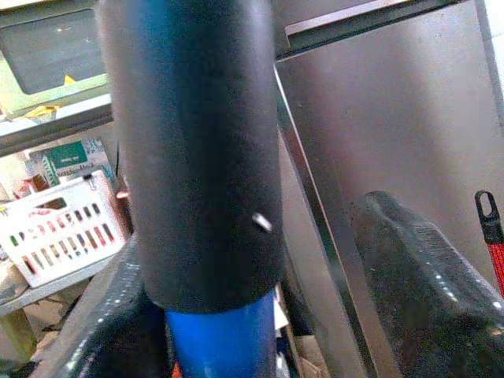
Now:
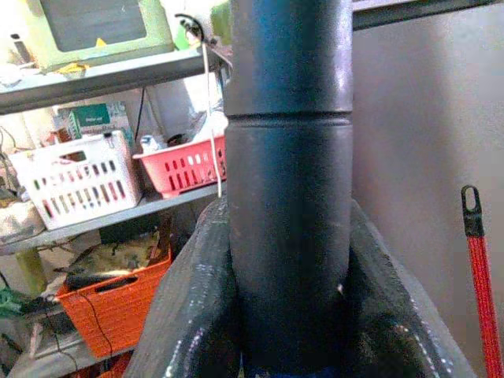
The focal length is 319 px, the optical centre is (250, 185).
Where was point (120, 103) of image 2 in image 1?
[96, 139]
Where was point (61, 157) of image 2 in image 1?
[38, 207]
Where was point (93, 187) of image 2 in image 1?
[77, 235]
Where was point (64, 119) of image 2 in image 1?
[38, 163]
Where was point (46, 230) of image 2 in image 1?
[29, 288]
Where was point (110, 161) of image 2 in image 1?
[93, 204]
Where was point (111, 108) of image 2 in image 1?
[87, 145]
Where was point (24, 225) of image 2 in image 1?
[3, 287]
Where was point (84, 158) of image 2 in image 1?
[64, 205]
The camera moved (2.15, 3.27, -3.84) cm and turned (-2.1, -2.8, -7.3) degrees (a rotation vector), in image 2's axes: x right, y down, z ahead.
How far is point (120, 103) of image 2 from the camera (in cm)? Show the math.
Match in image 1: (96, 139)
Lens distortion: small
With the camera's turn undone = (96, 139) rotated by (2.1, 2.8, 7.3) degrees = (121, 110)
Shift in y = 110 - 103 = 7 px, too small to triangulate
Estimated depth ≈ 105.0 cm
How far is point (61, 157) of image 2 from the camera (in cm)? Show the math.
Match in image 1: (38, 207)
Lens distortion: small
With the camera's turn undone = (38, 207) rotated by (2.1, 2.8, 7.3) degrees = (60, 170)
Shift in y = 170 - 157 = 13 px
Pixels from centre = 170 - 185 = -15 px
Depth = (focal length · move down - pixels from centre · move ahead) / shift = (319 · 3.27 - (-15) · (-3.84)) / 13 = (1043.13 - 57.6) / 13 = 985.53 / 13 = 75.8 cm
